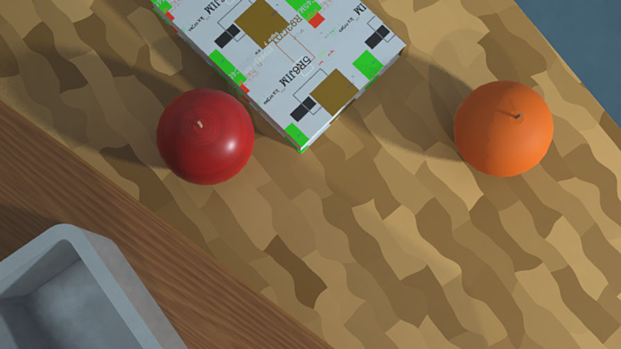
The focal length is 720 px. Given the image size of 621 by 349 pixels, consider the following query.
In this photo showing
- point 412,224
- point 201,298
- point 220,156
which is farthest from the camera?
point 412,224

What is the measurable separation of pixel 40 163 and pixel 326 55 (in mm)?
264

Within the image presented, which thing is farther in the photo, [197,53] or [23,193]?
[197,53]

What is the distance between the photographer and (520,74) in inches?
24.61

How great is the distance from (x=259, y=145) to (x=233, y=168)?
0.194ft

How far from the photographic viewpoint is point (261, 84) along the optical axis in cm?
58.6

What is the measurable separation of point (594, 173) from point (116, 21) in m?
0.430

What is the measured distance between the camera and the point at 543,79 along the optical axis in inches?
24.61

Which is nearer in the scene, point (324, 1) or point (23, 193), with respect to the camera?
point (23, 193)

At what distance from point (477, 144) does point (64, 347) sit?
330 mm

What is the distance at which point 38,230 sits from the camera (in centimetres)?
40.3

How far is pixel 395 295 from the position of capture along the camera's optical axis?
588 millimetres

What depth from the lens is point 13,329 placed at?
1.174 feet

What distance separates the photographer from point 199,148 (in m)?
0.534

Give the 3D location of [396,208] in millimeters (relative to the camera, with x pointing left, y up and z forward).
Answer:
(-71, -29, 600)

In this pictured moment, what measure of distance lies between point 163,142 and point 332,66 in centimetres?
15.2

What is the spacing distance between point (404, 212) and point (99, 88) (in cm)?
27.8

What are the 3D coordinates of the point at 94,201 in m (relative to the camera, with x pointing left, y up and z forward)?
(0.122, -0.015, 0.407)

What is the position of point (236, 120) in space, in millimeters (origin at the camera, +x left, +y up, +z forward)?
(56, 41, 545)

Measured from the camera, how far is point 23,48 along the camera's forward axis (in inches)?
24.12

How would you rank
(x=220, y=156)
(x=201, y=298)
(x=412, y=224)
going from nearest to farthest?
1. (x=201, y=298)
2. (x=220, y=156)
3. (x=412, y=224)

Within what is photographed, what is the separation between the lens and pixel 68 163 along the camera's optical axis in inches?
16.16
